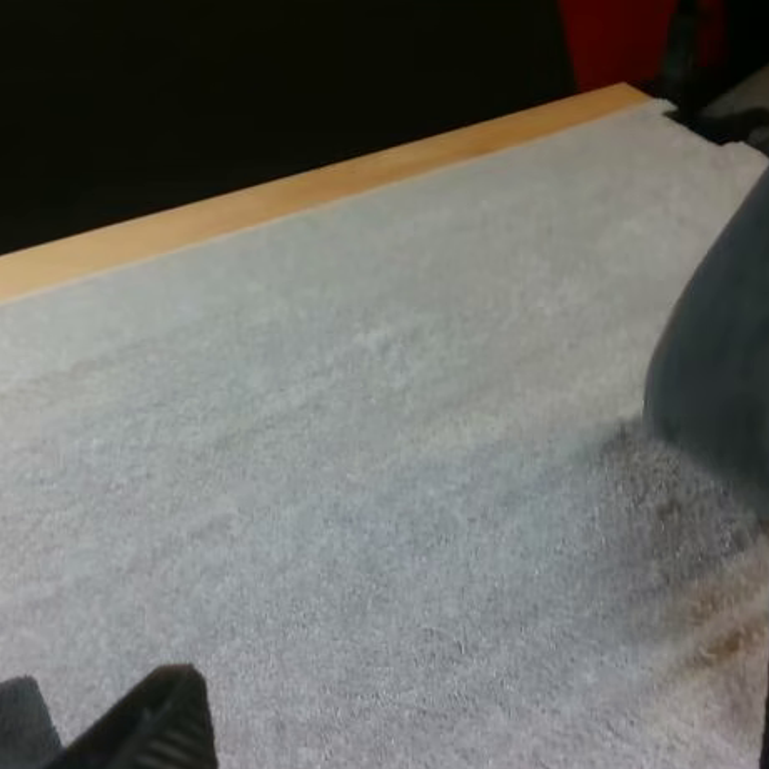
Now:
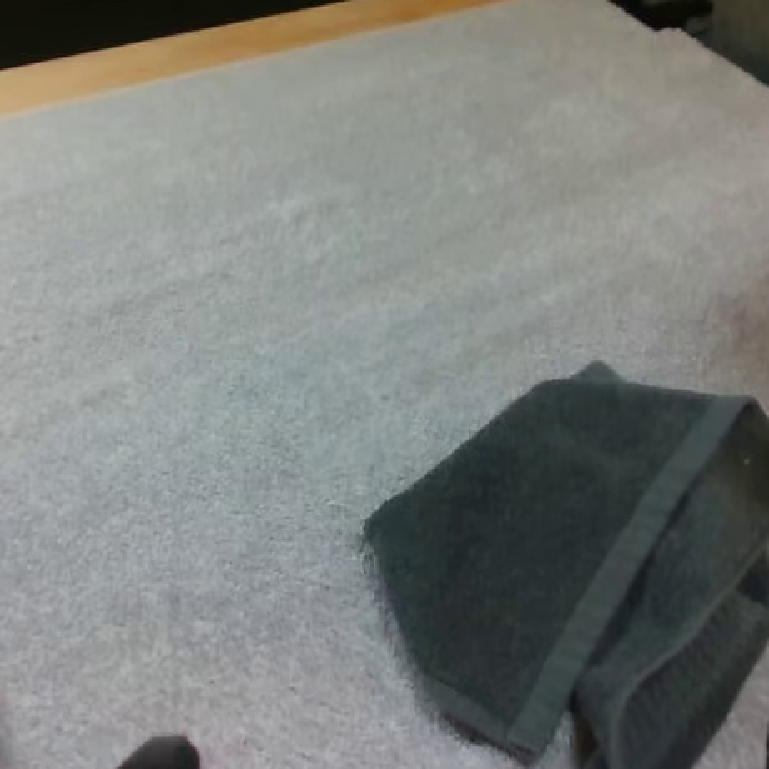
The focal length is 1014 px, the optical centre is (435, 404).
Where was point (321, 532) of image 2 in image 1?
[415, 656]
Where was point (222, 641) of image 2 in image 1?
[326, 768]
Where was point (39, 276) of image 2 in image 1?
[150, 416]
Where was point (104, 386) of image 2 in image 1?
[210, 519]
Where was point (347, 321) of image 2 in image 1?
[433, 446]
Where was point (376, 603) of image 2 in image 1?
[471, 726]
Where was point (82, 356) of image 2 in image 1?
[190, 490]
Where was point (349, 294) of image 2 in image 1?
[434, 420]
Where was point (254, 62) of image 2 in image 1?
[339, 203]
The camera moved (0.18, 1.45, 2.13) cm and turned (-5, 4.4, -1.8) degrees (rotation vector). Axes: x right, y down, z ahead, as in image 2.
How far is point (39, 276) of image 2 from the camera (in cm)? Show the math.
Same point in image 1: (150, 416)
Lens distortion: small
Without the rotation = (150, 416) rotated by (5, -4.4, 1.8) degrees = (64, 316)
Parallax in y = 316 - 276 = 40 px
Pixels from centre = 316 - 404 = -88 px
Depth = (focal length · move down - pixels from centre · move ahead) / parallax = (1014 · 1.45 - (-88) · 2.13) / 40 = (1470.3 - (-187.44)) / 40 = 1657.74 / 40 = 41.4 cm
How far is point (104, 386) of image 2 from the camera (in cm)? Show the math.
Same point in image 1: (210, 519)
Lens distortion: small
Without the rotation = (210, 519) rotated by (5, -4.4, 1.8) degrees = (126, 423)
Parallax in y = 423 - 386 = 37 px
Pixels from centre = 423 - 404 = 19 px
Depth = (focal length · move down - pixels from centre · move ahead) / parallax = (1014 · 1.45 - 19 · 2.13) / 37 = (1470.3 - 40.47) / 37 = 1429.83 / 37 = 38.6 cm
